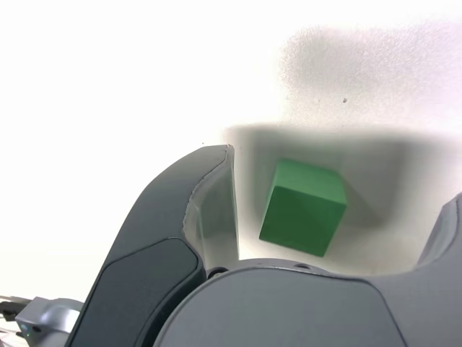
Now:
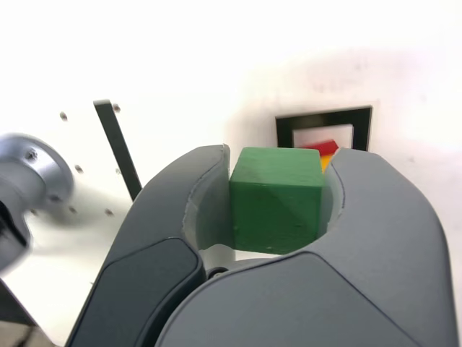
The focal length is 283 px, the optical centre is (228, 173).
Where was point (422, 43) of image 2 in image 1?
out of view
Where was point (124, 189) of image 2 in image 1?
out of view
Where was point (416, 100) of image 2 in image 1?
out of view
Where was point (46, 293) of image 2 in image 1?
out of view
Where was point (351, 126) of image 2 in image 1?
out of view
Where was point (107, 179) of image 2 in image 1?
out of view
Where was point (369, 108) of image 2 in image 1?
out of view
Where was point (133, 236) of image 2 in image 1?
on the gripper
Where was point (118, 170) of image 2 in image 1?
out of view
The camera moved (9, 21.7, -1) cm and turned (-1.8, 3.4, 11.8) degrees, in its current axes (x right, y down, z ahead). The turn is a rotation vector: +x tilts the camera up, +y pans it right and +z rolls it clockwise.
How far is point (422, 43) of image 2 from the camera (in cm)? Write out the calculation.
Same point in image 1: out of view, so can't triangulate
Depth by eye ~ 25.0 cm
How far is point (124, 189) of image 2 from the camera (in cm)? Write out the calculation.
Same point in image 1: out of view, so can't triangulate
Depth by eye ~ 35.7 cm
